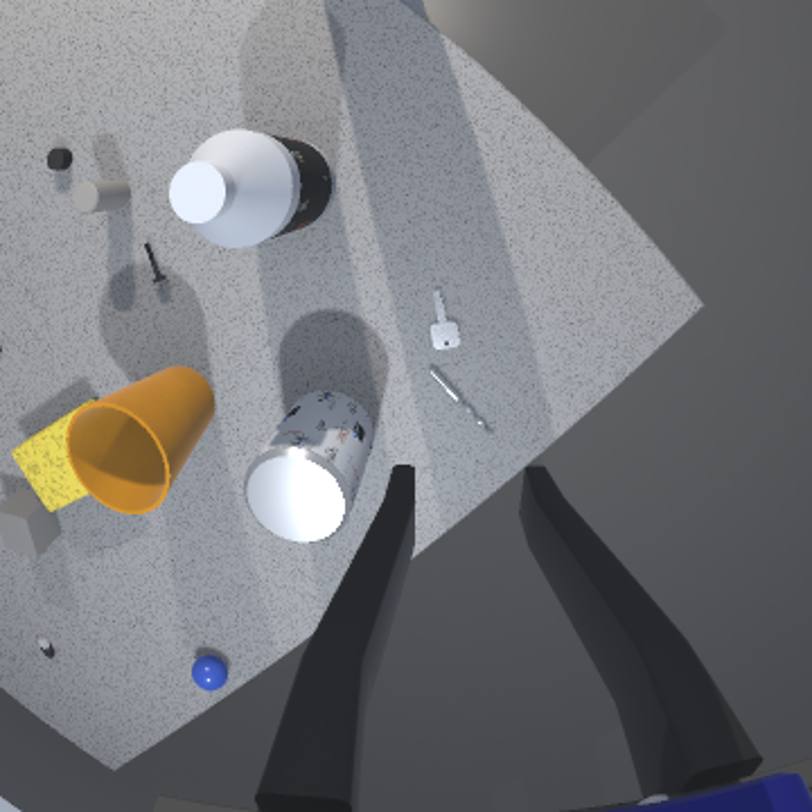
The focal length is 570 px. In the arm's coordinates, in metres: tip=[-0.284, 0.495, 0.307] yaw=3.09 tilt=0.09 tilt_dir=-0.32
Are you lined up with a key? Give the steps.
Key: at (443, 328)
Spot straight below the gripper: (465, 301)
Offset right in the image ≈ -0.016 m
Offset up in the image ≈ -0.021 m
Image right, in the arm's axes = (cos(yaw), sin(yaw)) = (cos(3.09), sin(3.09)) = (-0.999, 0.052)
Image up, in the arm's axes = (-sin(yaw), cos(yaw)) = (-0.052, -0.999)
Move = offset right × image right + offset up × image up = -0.016 × (-0.999, 0.052) + (-0.021) × (-0.052, -0.999) = (0.017, 0.020) m
Goal = tip + move = (-0.284, 0.495) + (0.017, 0.020) = (-0.267, 0.515) m
Length of the move = √(0.017² + 0.020²) = 0.026 m
Lined up (within 0.02 m)? 0.026 ≥ 0.02, so no
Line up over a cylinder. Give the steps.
Cylinder: at (102, 195)
Spot straight below the gripper: (465, 301)
Offset right in the image ≈ -0.265 m
Offset up in the image ≈ 0.090 m
Image right, in the arm's axes = (cos(yaw), sin(yaw)) = (cos(3.09), sin(3.09)) = (-0.999, 0.052)
Image up, in the arm's axes = (-sin(yaw), cos(yaw)) = (-0.052, -0.999)
Move = offset right × image right + offset up × image up = -0.265 × (-0.999, 0.052) + 0.090 × (-0.052, -0.999) = (0.260, -0.104) m
Goal = tip + move = (-0.284, 0.495) + (0.260, -0.104) = (-0.024, 0.391) m
Length of the move = √(0.260² + (-0.104)²) = 0.280 m
Lined up before the move (within 0.02 m)? 0.280 ≥ 0.02, so no
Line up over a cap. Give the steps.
Cap: at (59, 159)
Spot straight below the gripper: (465, 301)
Offset right in the image ≈ -0.329 m
Offset up in the image ≈ 0.127 m
Image right, in the arm's axes = (cos(yaw), sin(yaw)) = (cos(3.09), sin(3.09)) = (-0.999, 0.052)
Image up, in the arm's axes = (-sin(yaw), cos(yaw)) = (-0.052, -0.999)
Move = offset right × image right + offset up × image up = -0.329 × (-0.999, 0.052) + 0.127 × (-0.052, -0.999) = (0.322, -0.144) m
Goal = tip + move = (-0.284, 0.495) + (0.322, -0.144) = (0.038, 0.351) m
Length of the move = √(0.322² + (-0.144)²) = 0.353 m
Lined up before the move (within 0.02 m)? 0.353 ≥ 0.02, so no
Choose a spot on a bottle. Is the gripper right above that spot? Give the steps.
Bottle: at (253, 188)
Spot straight below the gripper: (465, 301)
Offset right in the image ≈ -0.109 m
Offset up in the image ≈ 0.086 m
Image right, in the arm's axes = (cos(yaw), sin(yaw)) = (cos(3.09), sin(3.09)) = (-0.999, 0.052)
Image up, in the arm's axes = (-sin(yaw), cos(yaw)) = (-0.052, -0.999)
Move = offset right × image right + offset up × image up = -0.109 × (-0.999, 0.052) + 0.086 × (-0.052, -0.999) = (0.104, -0.092) m
Goal = tip + move = (-0.284, 0.495) + (0.104, -0.092) = (-0.180, 0.403) m
Length of the move = √(0.104² + (-0.092)²) = 0.139 m
Lined up (within 0.02 m)? 0.139 ≥ 0.02, so no
